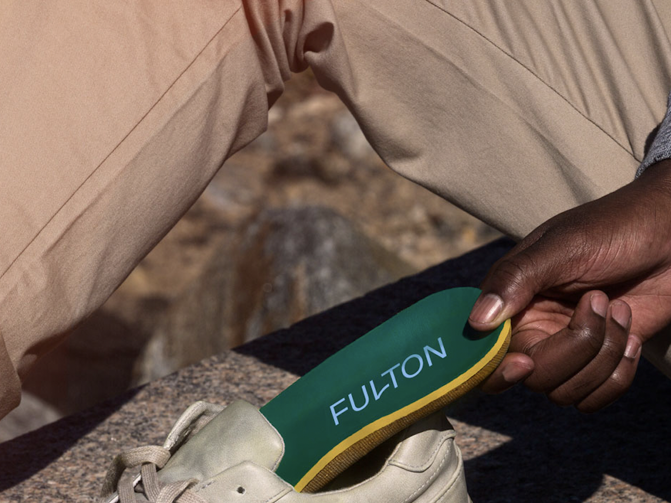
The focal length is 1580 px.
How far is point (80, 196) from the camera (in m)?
0.81
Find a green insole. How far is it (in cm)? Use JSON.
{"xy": [382, 386], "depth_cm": 77.0}
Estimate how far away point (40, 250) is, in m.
0.79
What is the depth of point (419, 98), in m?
0.91
